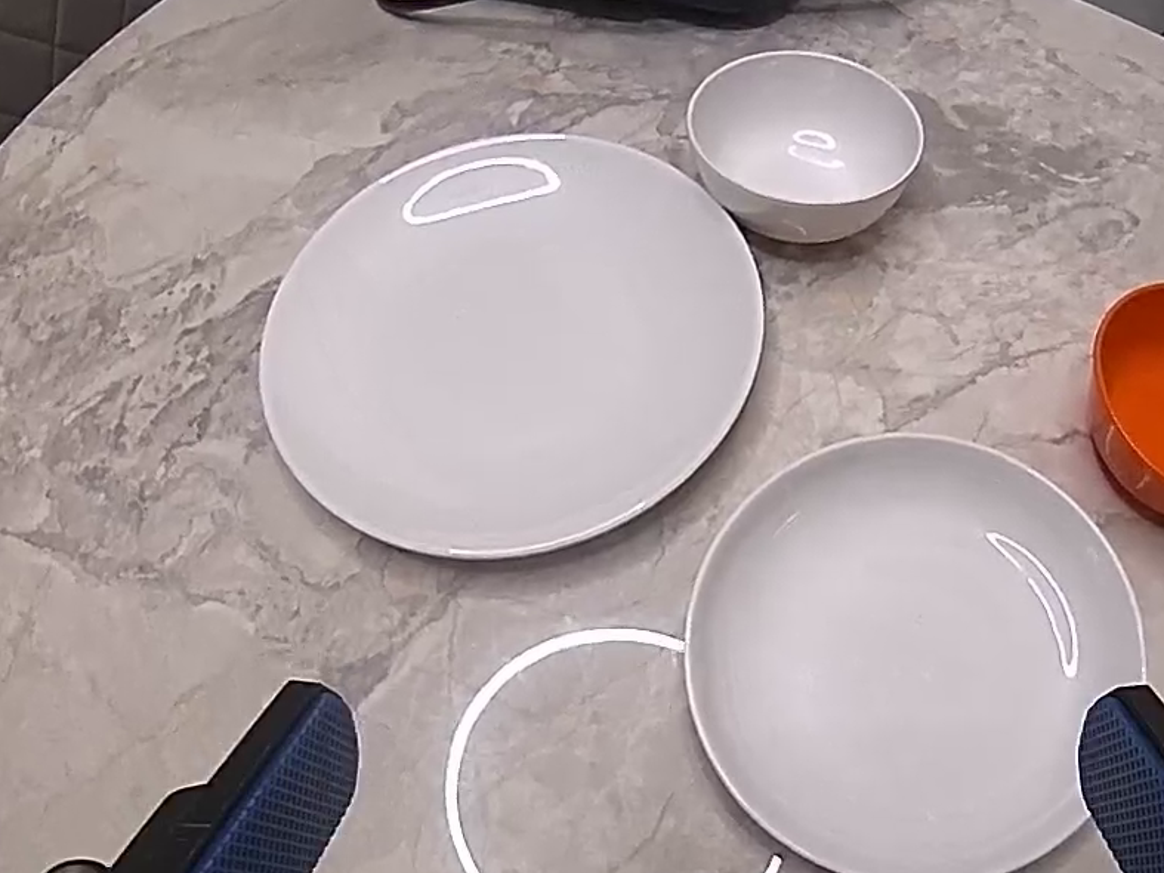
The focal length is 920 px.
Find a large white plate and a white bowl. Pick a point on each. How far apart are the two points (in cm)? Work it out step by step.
Large white plate: at (509, 348), depth: about 39.8 cm
White bowl: at (805, 141), depth: about 43.9 cm
Gap in the image plane: about 17.4 cm
Depth gap = 43.9 - 39.8 = 4.1 cm
Total distance = sqrt(gap in the image plane^2 + depth gap^2) = sqrt(17.4^2 + 4.1^2) = 17.9 cm
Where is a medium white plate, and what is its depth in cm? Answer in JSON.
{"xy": [911, 622], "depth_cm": 34.2}
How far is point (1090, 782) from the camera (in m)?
0.106
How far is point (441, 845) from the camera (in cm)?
29.5
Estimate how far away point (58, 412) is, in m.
0.378
